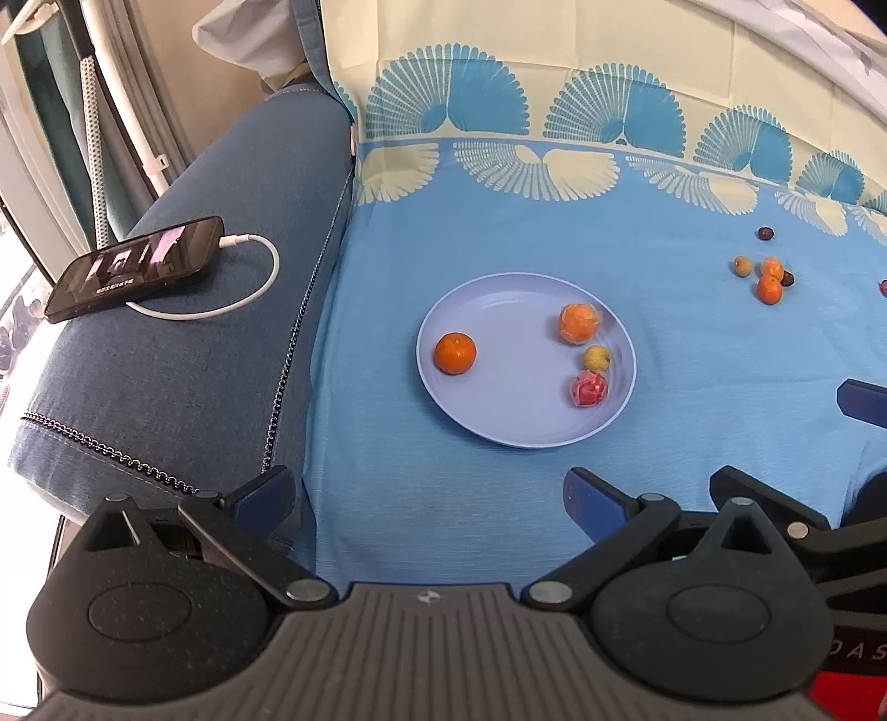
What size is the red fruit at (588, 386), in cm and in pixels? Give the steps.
Actual size ≈ 3.0 cm
Endpoints: (585, 370), (592, 405)
Size in the image = √((592 - 585)² + (405 - 370)²) = 36 px
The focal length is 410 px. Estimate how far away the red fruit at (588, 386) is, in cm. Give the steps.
Depth = focal length × actual size / size in the image = 410 × 3.0 / 36 = 34.2 cm
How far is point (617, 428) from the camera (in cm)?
32.9
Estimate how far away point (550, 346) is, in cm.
38.2
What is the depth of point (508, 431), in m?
0.334
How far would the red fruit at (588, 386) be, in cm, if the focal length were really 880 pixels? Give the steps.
Depth = focal length × actual size / size in the image = 880 × 3.0 / 36 = 73.3 cm
